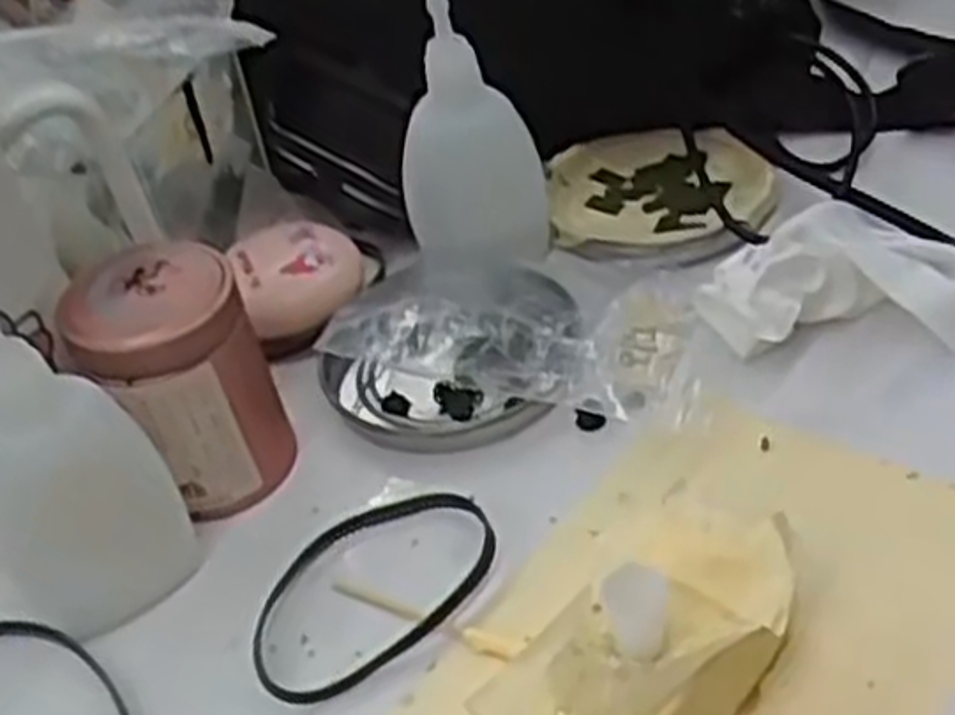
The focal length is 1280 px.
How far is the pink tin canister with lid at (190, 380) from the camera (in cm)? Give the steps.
Edge pixels: (123, 250), (224, 517)
Real size ≈ 7.8 cm
Size in pixels = √((224 − 123)² + (517 − 250)²) = 285 px
Distance from the camera = focal length × real size ÷ size in pixels = 1280 × 7.8 ÷ 285 = 35.0 cm
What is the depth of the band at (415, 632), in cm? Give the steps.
Edge pixels: (255, 672), (483, 511)
Real size ≈ 7.2 cm
Size in pixels = √((483 − 255)² + (672 − 511)²) = 279 px
Distance from the camera = focal length × real size ÷ size in pixels = 1280 × 7.2 ÷ 279 = 33.0 cm
